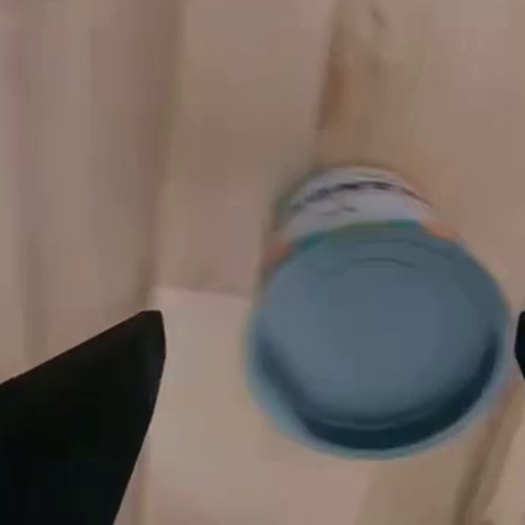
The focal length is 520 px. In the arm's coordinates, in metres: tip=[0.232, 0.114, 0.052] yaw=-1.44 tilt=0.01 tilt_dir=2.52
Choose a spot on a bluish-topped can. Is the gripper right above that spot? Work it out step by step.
Bluish-topped can: pixel (378, 351)
Going straight down, the gripper lands at: (344, 300)
Gap right in the picture: about 0.008 m
Gap up in the picture: about -0.013 m
Picture right, in the arm's axes = (cos(yaw), sin(yaw)) = (cos(-1.44), sin(-1.44)) = (0.130, -0.991)
Picture up, in the arm's axes = (-sin(yaw), cos(yaw)) = (0.991, 0.130)
Move = gap right * picture right + gap up * picture up = 0.008 * (0.130, -0.991) + (-0.013) * (0.991, 0.130) = (-0.012, -0.010) m
New position = tip + move = (0.232, 0.114) + (-0.012, -0.010) = (0.220, 0.104) m
Length of the move = sqrt((-0.012)^2 + (-0.010)^2) = 0.016 m
Lined up (within 0.02 m)? 0.016 < 0.02, so yes
